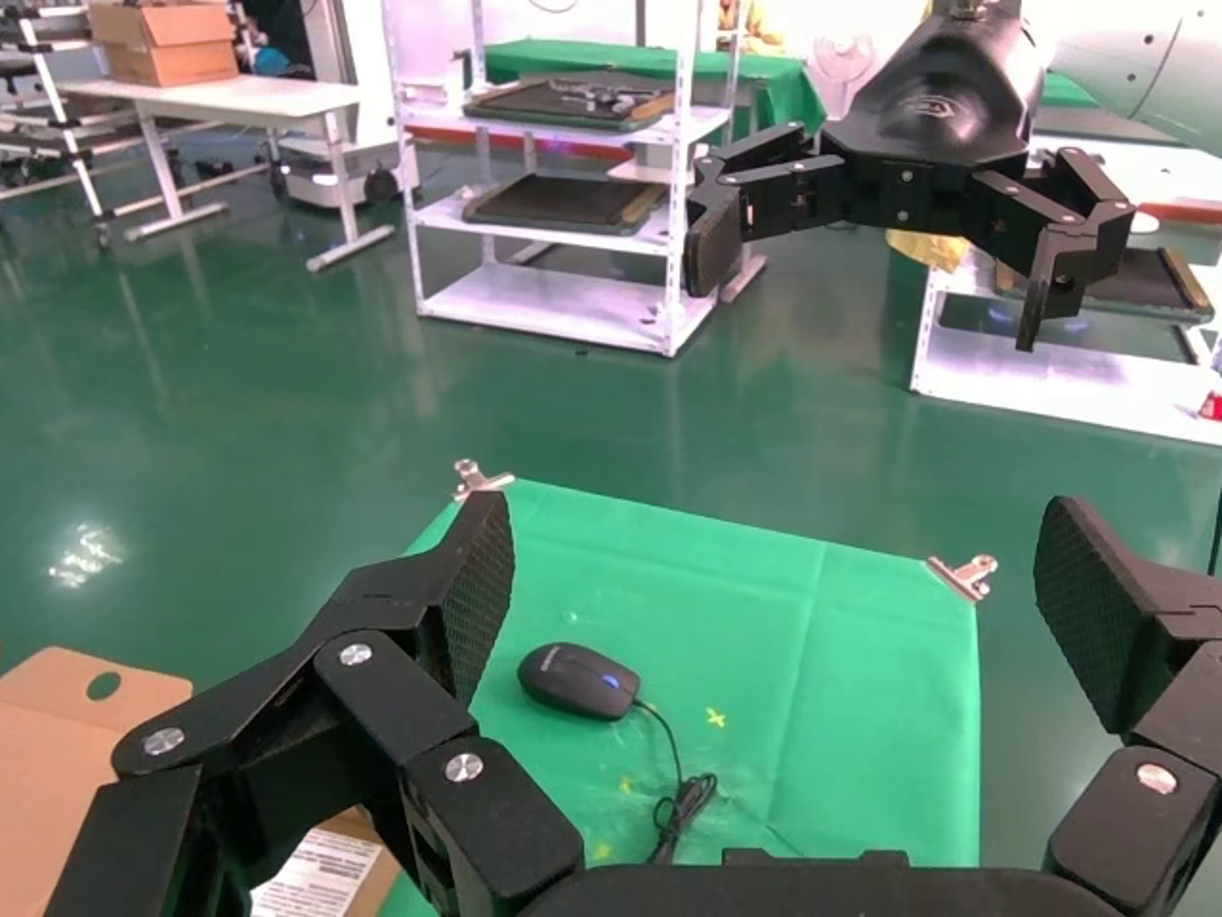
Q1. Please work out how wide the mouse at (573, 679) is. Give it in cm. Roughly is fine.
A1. 5

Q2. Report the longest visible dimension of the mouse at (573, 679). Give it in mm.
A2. 99

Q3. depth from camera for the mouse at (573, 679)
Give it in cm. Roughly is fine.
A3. 68

